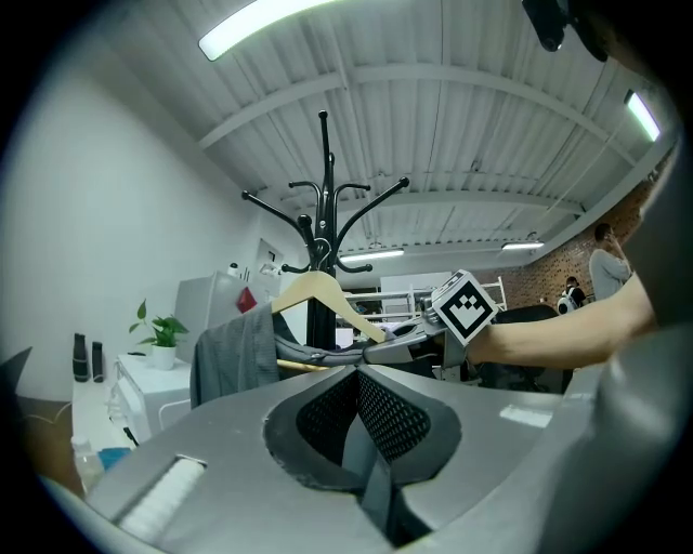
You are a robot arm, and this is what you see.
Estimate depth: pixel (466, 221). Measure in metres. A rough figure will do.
2.42 metres or so.

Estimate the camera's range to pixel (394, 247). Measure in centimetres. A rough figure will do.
Close to 341 centimetres.

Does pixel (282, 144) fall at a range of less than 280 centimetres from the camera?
Yes.

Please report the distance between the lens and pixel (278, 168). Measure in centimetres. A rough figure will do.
Roughly 155 centimetres from the viewpoint.

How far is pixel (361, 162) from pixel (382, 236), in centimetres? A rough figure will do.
It comes to 166 centimetres.

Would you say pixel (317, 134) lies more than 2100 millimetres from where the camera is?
No.

